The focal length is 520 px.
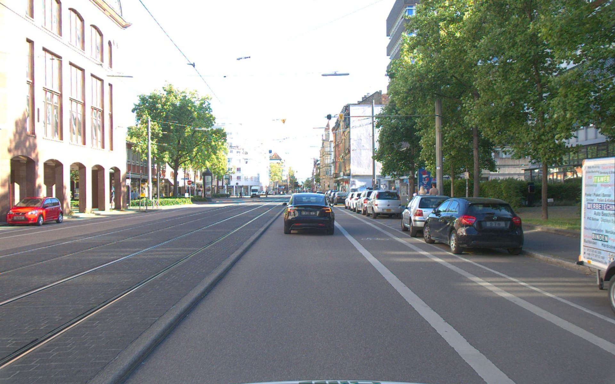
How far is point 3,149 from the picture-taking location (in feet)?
92.1

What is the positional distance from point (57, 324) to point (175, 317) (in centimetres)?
137

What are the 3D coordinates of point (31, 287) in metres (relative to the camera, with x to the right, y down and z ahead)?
(-4.61, 1.54, 8.48)

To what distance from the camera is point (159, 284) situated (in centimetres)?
852

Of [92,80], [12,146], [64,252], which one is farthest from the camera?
[92,80]

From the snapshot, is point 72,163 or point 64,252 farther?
point 72,163

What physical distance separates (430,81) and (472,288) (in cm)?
2166

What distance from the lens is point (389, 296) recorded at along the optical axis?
795cm

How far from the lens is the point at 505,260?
40.8ft

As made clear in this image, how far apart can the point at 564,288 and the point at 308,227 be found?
9.98 meters

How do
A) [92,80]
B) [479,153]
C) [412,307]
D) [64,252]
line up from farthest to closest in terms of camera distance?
[92,80]
[479,153]
[64,252]
[412,307]

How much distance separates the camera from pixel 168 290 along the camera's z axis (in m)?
7.89

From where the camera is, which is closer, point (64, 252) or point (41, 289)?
point (41, 289)

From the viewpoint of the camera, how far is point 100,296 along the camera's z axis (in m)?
7.70

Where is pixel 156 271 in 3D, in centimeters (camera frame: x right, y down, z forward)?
(-309, 156, 1021)

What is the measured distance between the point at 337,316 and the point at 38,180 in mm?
30735

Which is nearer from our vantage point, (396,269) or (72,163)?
(396,269)

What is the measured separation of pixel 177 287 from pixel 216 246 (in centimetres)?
628

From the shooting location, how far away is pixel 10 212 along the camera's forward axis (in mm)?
28750

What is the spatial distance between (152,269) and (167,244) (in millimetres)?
5351

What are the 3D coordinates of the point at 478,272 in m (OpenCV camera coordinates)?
(3.35, 1.61, 10.45)

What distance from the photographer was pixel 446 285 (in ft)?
29.2

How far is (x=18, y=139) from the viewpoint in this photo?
29642mm
